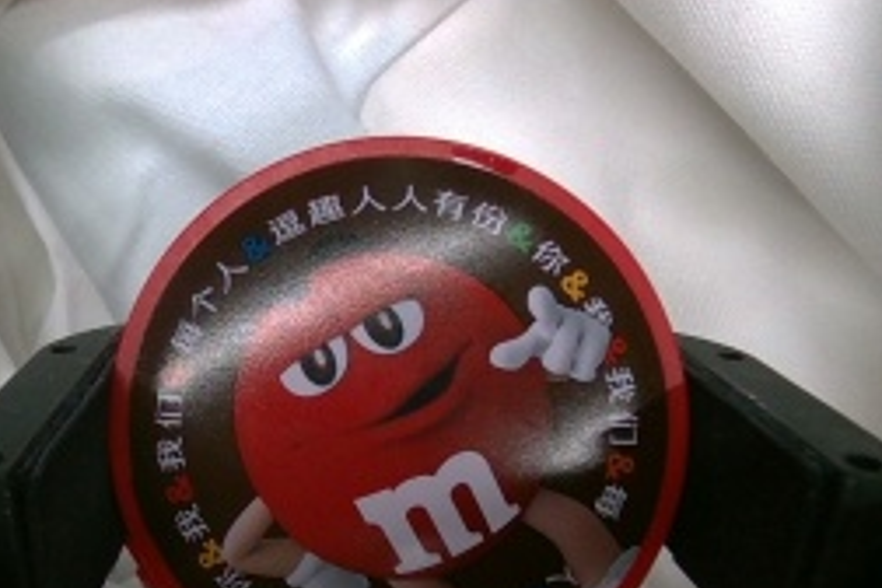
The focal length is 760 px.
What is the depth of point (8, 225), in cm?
16.1
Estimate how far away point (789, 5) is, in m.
0.123
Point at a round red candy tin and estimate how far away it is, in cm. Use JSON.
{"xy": [404, 425], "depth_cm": 8.5}
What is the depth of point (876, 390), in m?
0.147
